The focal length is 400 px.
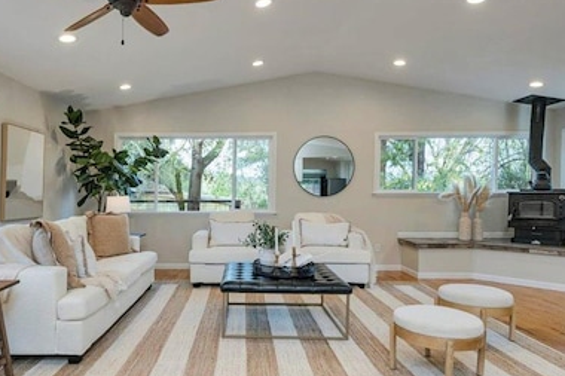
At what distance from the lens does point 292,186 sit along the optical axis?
20.7 feet

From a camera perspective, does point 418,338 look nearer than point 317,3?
Yes

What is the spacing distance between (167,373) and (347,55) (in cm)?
447

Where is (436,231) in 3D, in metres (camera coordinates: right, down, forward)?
(2.32, 0.67, 6.45)

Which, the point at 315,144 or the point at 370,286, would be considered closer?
the point at 370,286

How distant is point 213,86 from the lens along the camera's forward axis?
609 cm

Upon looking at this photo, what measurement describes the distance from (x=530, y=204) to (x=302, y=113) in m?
3.42

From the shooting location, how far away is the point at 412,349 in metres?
3.18

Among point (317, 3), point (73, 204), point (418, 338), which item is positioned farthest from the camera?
point (73, 204)

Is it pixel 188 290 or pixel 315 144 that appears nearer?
pixel 188 290

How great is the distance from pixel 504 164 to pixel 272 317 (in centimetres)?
474

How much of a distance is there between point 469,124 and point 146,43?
4896 mm

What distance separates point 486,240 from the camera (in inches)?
245

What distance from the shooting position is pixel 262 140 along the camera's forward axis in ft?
20.9

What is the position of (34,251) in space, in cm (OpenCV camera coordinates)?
(-187, 48, 284)

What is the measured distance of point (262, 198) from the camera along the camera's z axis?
6.36 m

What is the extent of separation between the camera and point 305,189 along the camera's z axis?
6.34 metres

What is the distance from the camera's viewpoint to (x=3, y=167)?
13.0 ft

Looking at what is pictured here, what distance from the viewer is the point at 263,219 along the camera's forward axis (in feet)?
20.5

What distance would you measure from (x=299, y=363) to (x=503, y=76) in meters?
4.58

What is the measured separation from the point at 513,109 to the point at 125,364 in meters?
6.47

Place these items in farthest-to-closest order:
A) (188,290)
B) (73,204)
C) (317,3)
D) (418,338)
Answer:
(73,204), (188,290), (317,3), (418,338)

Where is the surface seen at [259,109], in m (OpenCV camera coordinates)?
(-0.39, -1.22, 6.29)
